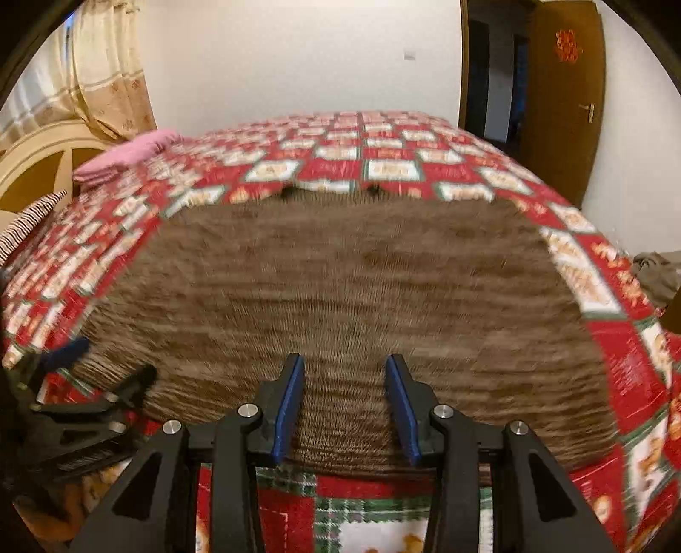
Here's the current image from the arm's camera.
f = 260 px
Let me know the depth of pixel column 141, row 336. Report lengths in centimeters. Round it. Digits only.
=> 16
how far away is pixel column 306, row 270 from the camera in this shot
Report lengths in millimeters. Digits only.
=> 187
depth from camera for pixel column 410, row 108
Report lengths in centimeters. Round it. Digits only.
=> 169
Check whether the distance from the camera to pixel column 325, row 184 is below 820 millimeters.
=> Yep
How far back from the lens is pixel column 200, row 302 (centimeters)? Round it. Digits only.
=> 17
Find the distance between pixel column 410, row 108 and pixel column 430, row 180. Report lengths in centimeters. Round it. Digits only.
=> 195
